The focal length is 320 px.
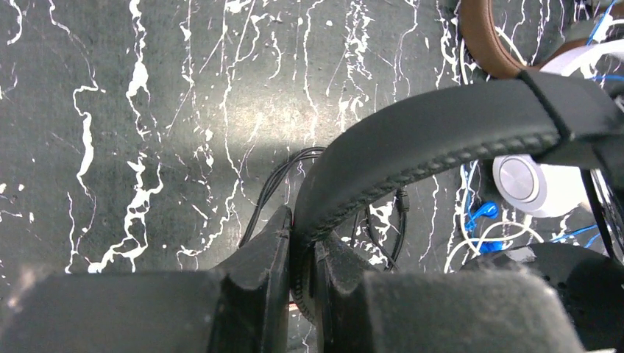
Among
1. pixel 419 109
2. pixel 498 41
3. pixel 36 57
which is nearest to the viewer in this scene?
pixel 419 109

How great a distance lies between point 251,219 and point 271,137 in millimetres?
75

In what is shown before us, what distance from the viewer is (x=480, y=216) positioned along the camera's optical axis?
350mm

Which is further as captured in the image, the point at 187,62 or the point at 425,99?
the point at 187,62

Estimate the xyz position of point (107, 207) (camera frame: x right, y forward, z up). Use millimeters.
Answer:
(-161, 254, -23)

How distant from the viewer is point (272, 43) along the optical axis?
27.5 centimetres

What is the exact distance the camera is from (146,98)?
0.832 feet

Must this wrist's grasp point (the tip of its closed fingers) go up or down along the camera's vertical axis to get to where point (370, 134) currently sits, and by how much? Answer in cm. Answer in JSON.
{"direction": "up", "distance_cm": 3.1}

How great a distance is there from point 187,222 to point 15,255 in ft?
0.42

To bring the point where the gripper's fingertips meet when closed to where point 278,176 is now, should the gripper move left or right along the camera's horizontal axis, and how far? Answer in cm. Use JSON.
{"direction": "left", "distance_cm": 2.3}

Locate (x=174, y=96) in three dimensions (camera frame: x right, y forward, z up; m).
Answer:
(-0.108, 0.259, 0.068)

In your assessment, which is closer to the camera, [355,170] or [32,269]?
[355,170]

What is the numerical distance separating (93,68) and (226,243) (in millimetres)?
174

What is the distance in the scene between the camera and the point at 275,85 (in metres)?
0.28

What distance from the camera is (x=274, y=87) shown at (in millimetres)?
279

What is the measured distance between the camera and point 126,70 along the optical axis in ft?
0.81

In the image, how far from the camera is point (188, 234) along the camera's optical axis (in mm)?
273

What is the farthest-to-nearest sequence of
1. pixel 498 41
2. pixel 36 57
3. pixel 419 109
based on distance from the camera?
pixel 498 41, pixel 36 57, pixel 419 109

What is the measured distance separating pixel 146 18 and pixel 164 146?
10.1cm

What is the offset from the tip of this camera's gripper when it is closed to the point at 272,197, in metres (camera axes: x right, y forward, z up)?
(-0.028, 0.139, 0.001)

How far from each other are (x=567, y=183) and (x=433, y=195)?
4.49 inches

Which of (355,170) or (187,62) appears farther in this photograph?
(187,62)

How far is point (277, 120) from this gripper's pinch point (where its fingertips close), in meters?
0.15

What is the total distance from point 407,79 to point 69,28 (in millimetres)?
287

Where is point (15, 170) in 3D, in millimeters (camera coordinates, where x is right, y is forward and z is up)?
(-218, 236, 7)

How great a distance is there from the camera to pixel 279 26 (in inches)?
10.81

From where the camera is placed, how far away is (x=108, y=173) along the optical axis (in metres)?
0.25
